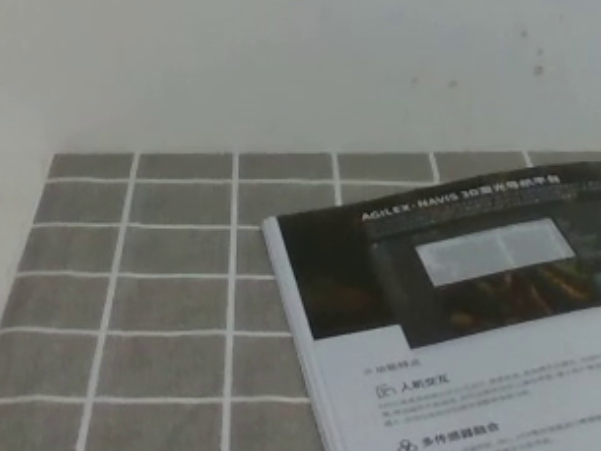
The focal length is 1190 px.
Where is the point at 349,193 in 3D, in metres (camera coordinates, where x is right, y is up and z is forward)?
(0.024, 0.015, 0.576)

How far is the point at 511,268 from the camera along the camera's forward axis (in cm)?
49.8

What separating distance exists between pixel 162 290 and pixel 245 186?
9.4 centimetres

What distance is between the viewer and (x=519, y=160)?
1.984 ft

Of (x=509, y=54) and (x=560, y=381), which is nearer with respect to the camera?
(x=560, y=381)

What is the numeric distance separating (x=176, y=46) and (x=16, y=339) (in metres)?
0.168

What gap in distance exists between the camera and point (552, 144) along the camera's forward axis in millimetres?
611

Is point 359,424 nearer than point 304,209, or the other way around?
point 359,424

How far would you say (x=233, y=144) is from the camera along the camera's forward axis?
0.604 metres

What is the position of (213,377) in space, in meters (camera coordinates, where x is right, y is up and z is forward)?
(-0.033, -0.058, 0.458)

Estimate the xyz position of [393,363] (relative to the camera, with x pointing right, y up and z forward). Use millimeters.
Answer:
(36, -53, 459)

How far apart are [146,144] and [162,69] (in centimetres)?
4.4

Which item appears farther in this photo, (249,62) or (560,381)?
(249,62)

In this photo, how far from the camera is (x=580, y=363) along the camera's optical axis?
0.445 metres

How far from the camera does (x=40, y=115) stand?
589 mm

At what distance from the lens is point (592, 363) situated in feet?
1.457

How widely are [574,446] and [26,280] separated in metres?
0.240

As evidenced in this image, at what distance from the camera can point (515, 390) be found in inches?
17.23

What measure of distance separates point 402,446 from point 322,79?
221 mm

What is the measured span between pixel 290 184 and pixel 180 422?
0.587ft

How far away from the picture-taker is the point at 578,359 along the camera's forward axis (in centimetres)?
44.7
